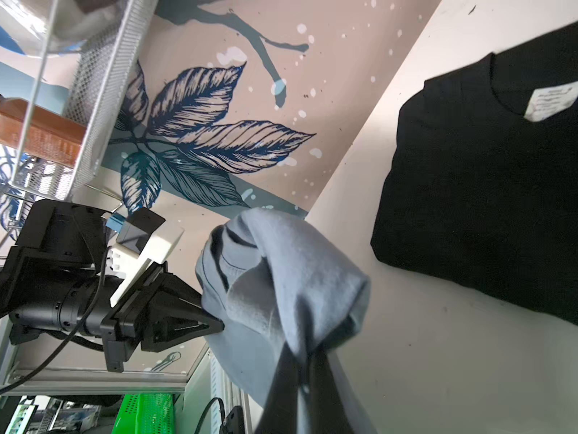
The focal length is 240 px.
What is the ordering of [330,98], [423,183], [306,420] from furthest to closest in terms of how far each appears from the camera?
[330,98]
[423,183]
[306,420]

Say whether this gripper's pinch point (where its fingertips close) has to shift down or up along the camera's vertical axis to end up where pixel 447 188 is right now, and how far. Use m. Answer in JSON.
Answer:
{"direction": "up", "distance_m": 0.076}

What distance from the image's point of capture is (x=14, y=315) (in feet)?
0.72

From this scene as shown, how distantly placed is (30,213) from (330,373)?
0.30 meters

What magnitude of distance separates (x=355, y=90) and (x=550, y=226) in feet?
1.15

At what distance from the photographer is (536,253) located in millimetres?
163

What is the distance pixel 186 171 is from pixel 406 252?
376mm

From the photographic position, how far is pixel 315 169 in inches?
19.37

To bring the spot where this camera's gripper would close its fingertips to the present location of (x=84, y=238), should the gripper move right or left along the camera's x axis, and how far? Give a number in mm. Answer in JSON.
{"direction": "left", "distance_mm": 194}

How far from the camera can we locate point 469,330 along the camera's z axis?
7.55 inches

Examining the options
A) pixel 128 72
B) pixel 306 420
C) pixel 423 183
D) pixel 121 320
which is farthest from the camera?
pixel 128 72

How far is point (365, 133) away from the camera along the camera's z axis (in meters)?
0.39

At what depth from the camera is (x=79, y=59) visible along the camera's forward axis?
303mm

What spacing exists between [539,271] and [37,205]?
41.5 centimetres

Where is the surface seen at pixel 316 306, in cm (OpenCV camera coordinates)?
(1.0, 2.9, 8.5)

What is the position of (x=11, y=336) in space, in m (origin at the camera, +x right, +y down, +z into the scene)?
(-0.245, 0.098, 0.228)

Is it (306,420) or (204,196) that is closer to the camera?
(306,420)

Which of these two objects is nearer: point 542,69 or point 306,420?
point 306,420

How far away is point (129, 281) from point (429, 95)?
0.37m

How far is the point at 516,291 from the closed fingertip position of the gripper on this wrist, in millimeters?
175

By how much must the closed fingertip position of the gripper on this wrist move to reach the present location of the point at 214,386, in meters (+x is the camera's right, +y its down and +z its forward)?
(-0.151, 0.263, 0.395)

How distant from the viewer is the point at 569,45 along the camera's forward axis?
0.633 feet

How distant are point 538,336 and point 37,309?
15.37 inches

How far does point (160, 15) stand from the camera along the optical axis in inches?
13.27

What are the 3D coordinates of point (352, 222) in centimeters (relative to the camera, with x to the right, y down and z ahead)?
(9.2, 0.7, 34.1)

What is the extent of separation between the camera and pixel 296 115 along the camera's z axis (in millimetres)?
435

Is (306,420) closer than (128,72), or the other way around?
(306,420)
